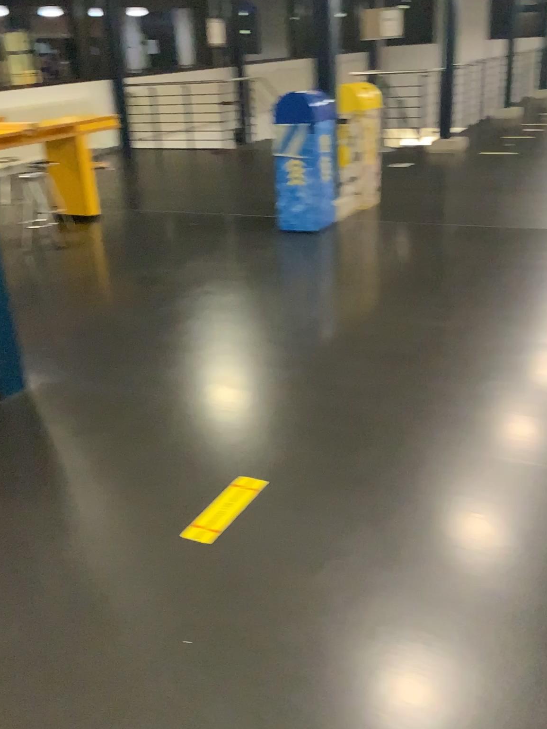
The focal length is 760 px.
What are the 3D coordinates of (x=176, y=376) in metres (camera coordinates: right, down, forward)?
(-0.46, 0.06, 3.57)

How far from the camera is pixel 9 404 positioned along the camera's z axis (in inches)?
132

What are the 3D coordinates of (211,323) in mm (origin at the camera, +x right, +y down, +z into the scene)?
(-346, -230, 4223)

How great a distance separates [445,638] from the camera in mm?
1927

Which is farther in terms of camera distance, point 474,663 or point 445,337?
point 445,337

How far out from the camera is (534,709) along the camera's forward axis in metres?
1.72

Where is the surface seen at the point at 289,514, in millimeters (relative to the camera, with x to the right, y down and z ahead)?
(53, 493, 2474)

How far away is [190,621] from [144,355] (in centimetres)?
201

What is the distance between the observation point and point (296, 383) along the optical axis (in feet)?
11.2

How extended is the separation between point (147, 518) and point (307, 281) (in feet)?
8.73

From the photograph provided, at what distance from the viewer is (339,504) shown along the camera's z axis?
2.52 m

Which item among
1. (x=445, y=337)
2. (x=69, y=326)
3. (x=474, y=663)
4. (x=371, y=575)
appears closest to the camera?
(x=474, y=663)

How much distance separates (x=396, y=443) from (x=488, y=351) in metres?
1.03

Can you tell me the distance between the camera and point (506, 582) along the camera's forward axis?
6.97 feet

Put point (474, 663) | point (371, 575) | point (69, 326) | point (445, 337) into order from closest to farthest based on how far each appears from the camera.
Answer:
point (474, 663)
point (371, 575)
point (445, 337)
point (69, 326)

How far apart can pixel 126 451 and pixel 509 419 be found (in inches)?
59.6

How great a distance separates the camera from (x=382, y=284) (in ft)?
15.5

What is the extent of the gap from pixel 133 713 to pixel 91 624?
0.34m

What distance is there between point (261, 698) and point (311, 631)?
0.25 metres

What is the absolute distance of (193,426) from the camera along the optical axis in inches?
121

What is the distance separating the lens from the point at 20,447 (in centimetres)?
299
